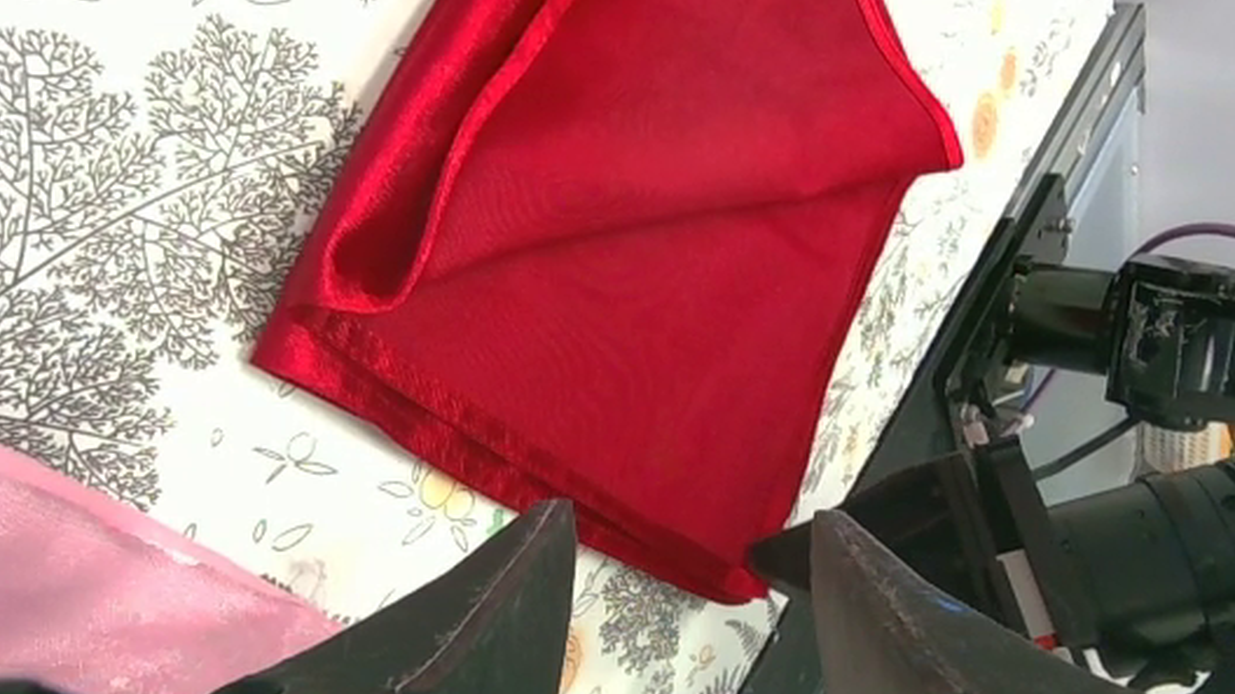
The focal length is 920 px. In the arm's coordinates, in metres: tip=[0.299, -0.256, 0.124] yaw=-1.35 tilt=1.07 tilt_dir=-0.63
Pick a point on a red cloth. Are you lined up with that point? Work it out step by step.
Red cloth: pixel (588, 260)
Spot straight below the gripper: (323, 424)
Gap right in the picture ≈ 0.085 m
Gap up in the picture ≈ 0.031 m
Picture right, in the arm's axes = (cos(yaw), sin(yaw)) = (cos(-1.35), sin(-1.35)) = (0.219, -0.976)
Picture up, in the arm's axes = (-sin(yaw), cos(yaw)) = (0.976, 0.219)
Move = gap right * picture right + gap up * picture up = 0.085 * (0.219, -0.976) + 0.031 * (0.976, 0.219) = (0.049, -0.076) m
Target = tip + move = (0.299, -0.256) + (0.049, -0.076) = (0.348, -0.332) m
Distance to move = sqrt(0.049^2 + (-0.076)^2) = 0.090 m
Lined up (within 0.02 m)? 0.090 >= 0.02, so no
